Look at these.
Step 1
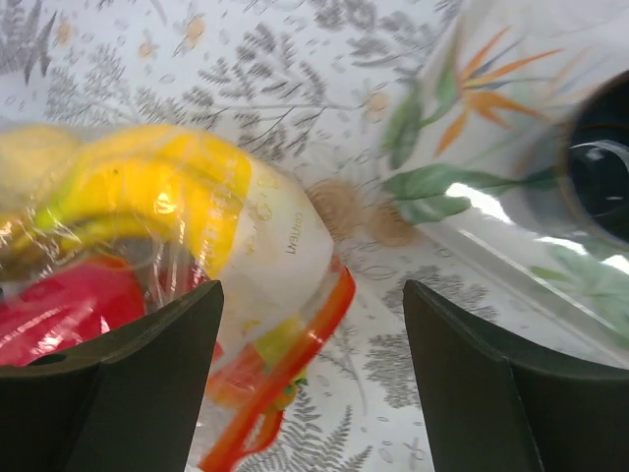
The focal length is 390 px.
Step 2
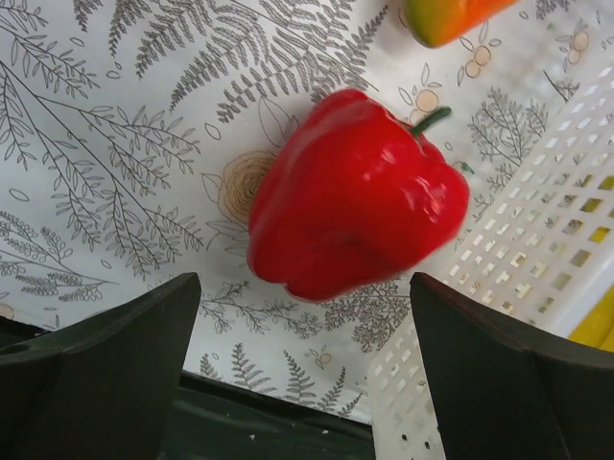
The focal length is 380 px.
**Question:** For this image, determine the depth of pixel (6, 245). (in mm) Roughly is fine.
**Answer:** 171

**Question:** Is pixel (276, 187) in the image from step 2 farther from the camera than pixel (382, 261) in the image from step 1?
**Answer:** No.

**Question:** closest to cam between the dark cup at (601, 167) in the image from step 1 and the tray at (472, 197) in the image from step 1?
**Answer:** dark cup

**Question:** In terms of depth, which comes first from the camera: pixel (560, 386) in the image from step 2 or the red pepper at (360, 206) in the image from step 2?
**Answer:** pixel (560, 386) in the image from step 2

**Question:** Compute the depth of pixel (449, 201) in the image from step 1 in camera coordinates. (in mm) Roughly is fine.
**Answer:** 218

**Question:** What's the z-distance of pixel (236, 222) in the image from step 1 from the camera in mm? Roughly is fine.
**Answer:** 173

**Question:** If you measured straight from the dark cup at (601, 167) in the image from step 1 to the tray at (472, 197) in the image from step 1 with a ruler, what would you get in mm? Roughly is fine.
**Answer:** 60

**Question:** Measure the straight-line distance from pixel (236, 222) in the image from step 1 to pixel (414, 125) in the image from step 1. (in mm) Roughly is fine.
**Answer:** 118

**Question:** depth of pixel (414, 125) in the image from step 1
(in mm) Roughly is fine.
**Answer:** 220

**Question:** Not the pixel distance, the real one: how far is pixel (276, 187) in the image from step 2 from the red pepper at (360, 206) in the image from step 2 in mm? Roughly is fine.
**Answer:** 37

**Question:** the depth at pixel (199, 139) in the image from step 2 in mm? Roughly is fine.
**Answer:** 175

